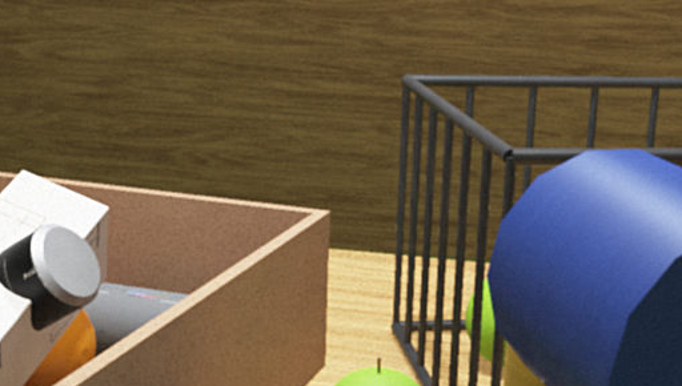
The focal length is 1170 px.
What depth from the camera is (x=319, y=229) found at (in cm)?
82.8

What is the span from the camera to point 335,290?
1047 mm

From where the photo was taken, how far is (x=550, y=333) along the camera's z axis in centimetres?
29.3

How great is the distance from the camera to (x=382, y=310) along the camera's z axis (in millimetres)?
999

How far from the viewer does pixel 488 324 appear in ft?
2.797

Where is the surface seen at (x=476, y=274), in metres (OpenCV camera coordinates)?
(0.080, 0.049, 0.693)

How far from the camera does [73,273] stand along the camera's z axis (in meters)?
0.682

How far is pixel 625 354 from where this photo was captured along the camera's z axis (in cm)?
26.1

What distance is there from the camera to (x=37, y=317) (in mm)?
680

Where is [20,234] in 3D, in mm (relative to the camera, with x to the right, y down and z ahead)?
(-192, 25, 704)

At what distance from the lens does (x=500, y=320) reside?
33.4 cm
